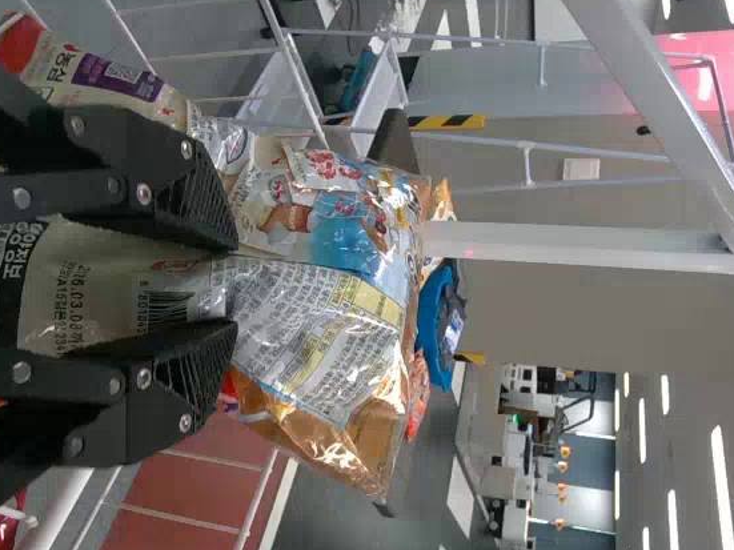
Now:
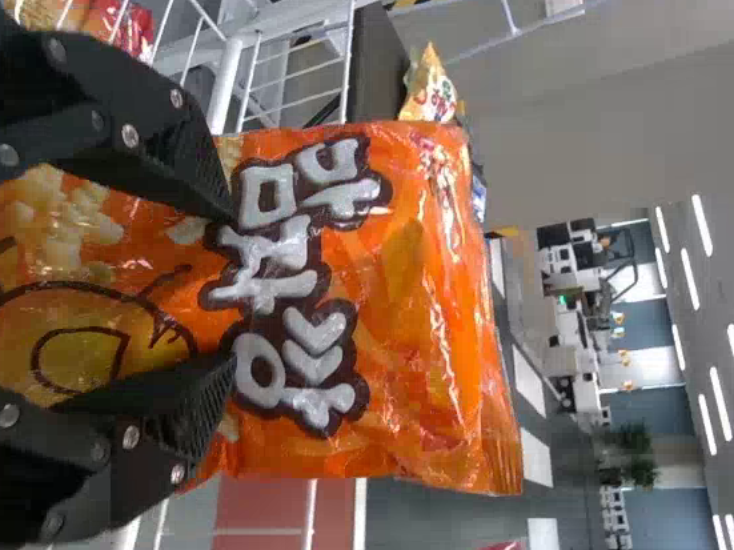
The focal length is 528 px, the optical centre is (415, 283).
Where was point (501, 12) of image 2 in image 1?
[521, 164]
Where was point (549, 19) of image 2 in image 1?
[564, 182]
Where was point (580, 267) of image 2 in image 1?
[539, 390]
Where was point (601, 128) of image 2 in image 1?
[589, 293]
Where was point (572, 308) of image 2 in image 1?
[522, 429]
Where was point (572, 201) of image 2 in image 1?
[545, 349]
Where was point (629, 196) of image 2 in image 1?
[601, 360]
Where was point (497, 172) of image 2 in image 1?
[480, 304]
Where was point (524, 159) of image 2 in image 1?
[508, 300]
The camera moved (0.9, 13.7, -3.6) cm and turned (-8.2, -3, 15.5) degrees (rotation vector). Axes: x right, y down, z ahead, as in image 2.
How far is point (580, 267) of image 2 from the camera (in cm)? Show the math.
Match in image 1: (539, 390)
Lens distortion: small
With the camera's turn undone = (539, 390) rotated by (8.2, 3, -15.5) degrees = (580, 274)
Shift in y = 274 − 267 = 7 px, too small to triangulate
Depth ≈ 815.3 cm
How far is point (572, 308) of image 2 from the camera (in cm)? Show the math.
Match in image 1: (522, 429)
Lens distortion: small
With the camera's turn undone = (522, 429) rotated by (8.2, 3, -15.5) degrees = (573, 316)
Shift in y = 316 − 308 = 8 px, too small to triangulate
Depth ≈ 814.1 cm
